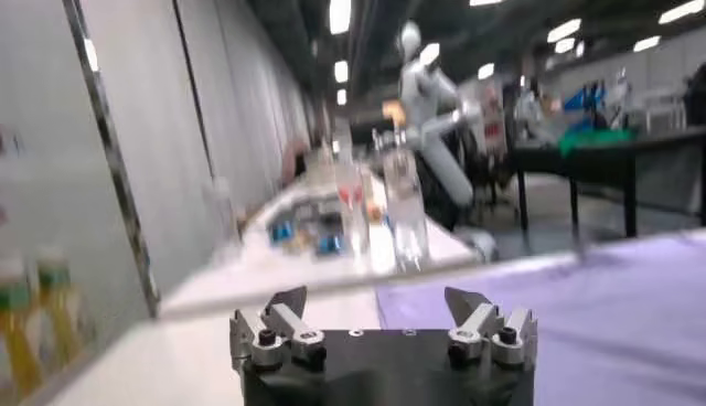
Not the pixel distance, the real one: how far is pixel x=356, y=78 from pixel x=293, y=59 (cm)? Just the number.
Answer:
75.7
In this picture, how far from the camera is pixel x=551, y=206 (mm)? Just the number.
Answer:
2675
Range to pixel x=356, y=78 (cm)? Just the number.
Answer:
418.3
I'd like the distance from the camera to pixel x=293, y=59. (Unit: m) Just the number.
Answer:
4.155
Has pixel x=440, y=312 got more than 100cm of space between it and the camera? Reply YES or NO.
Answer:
NO
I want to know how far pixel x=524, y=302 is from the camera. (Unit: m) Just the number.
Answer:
0.387
